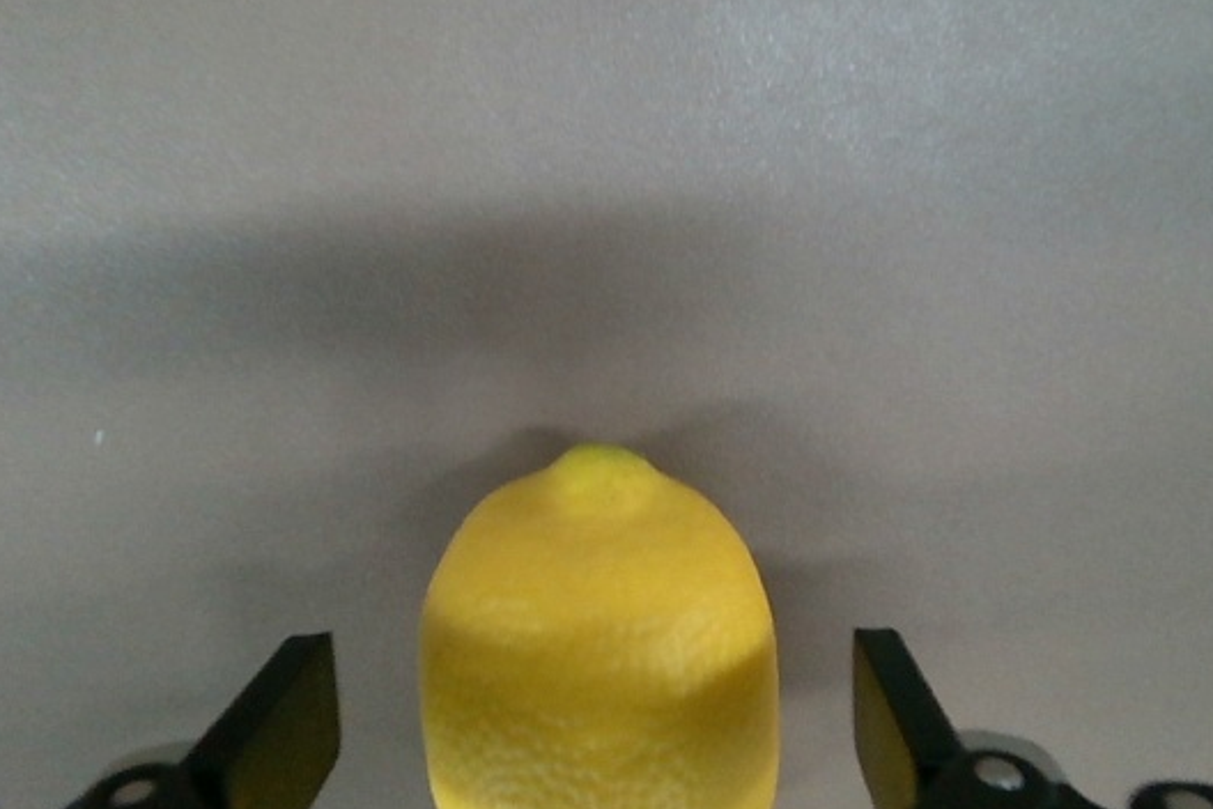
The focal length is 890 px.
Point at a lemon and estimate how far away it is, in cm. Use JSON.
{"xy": [598, 642], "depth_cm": 13.3}
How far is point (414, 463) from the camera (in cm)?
18.8
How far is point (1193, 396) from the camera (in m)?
0.186
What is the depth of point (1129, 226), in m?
0.179
